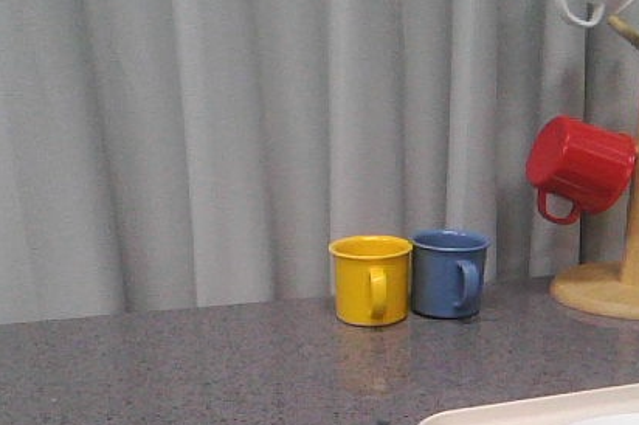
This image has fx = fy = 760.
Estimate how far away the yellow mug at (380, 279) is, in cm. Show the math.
Real size ~ 6.7 cm
Edges: (335, 279), (408, 279)
Apparent size = 408 - 335 = 73 px
Distance = focal length * real size / apparent size = 760 * 6.7 / 73 = 69.8 cm
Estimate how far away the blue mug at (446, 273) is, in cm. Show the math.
Real size ~ 6.7 cm
Edges: (413, 273), (483, 273)
Apparent size = 483 - 413 = 70 px
Distance = focal length * real size / apparent size = 760 * 6.7 / 70 = 72.7 cm
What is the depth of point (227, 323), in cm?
71.8
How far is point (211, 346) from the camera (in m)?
0.66
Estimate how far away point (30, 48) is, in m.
0.64
